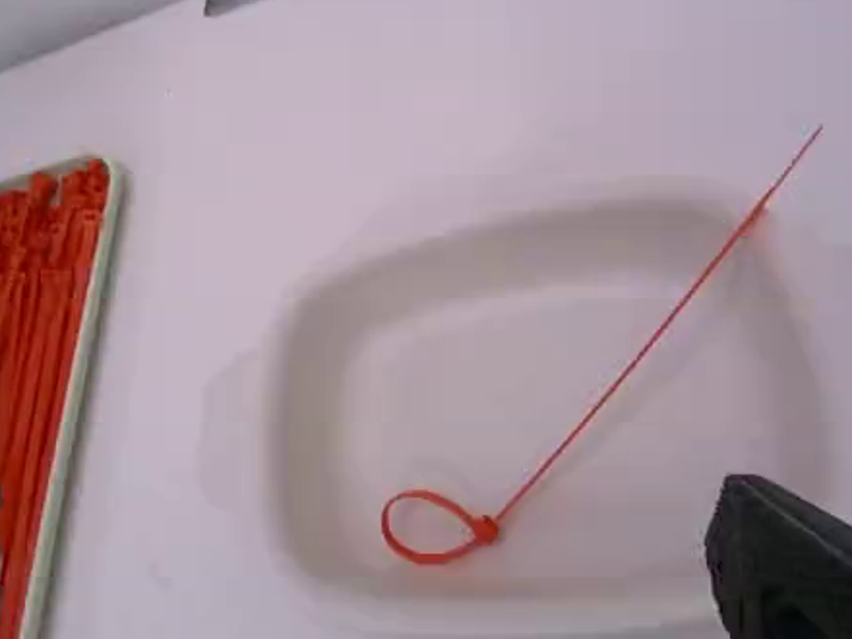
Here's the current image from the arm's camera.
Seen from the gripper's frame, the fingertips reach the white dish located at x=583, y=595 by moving 6.8 cm to the right, 12.2 cm down and 8.9 cm forward.
